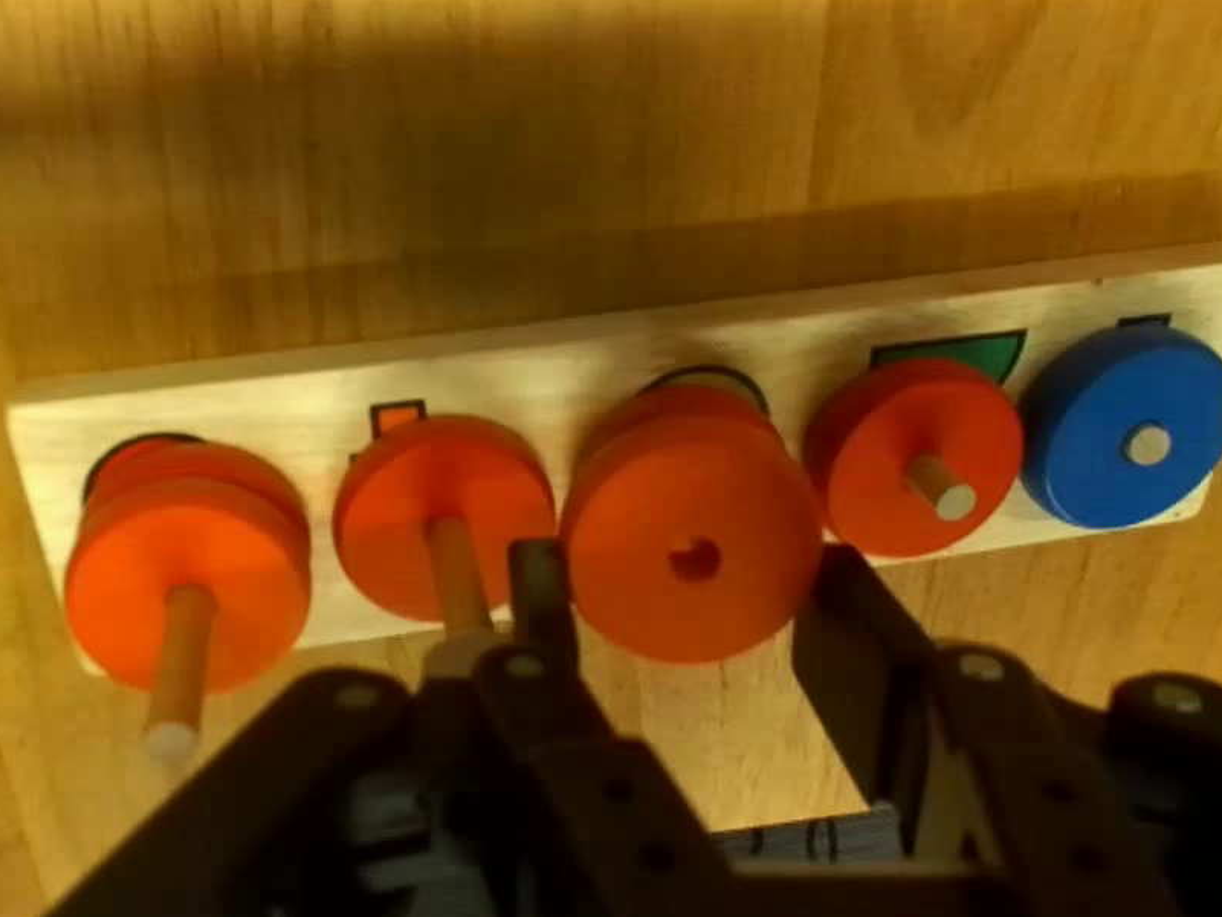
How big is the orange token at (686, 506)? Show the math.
Actual size ≈ 4.2 cm
Edges: (662, 387), (717, 659)
Size in pixels = √((717 - 662)² + (659 - 387)²) = 278 px
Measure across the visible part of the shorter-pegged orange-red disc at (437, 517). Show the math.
Actual size ≈ 3.5 cm
Edges: (336, 545), (549, 487)
Size in pixels = √((549 - 336)² + (545 - 487)²) = 221 px
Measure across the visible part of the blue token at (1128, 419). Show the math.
Actual size ≈ 3.5 cm
Edges: (1125, 326), (1133, 523)
Size in pixels = √((1133 - 1125)² + (523 - 326)²) = 197 px
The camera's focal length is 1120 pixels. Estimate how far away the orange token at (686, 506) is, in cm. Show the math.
Distance from the camera = focal length · actual size / size in pixels = 1120 · 4.2 / 278 = 16.9 cm
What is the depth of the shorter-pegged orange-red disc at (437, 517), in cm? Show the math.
Distance from the camera = focal length · actual size / size in pixels = 1120 · 3.5 / 221 = 17.7 cm
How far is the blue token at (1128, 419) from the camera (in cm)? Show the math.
Distance from the camera = focal length · actual size / size in pixels = 1120 · 3.5 / 197 = 19.9 cm
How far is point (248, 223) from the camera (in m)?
0.175
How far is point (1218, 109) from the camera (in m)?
0.189
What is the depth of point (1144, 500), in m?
0.193
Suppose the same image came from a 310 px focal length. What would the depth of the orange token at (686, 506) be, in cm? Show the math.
Distance from the camera = focal length · actual size / size in pixels = 310 · 4.2 / 278 = 4.7 cm
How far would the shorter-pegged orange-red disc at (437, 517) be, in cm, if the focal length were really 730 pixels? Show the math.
Distance from the camera = focal length · actual size / size in pixels = 730 · 3.5 / 221 = 11.6 cm
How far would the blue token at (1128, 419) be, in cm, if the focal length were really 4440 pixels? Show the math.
Distance from the camera = focal length · actual size / size in pixels = 4440 · 3.5 / 197 = 78.9 cm
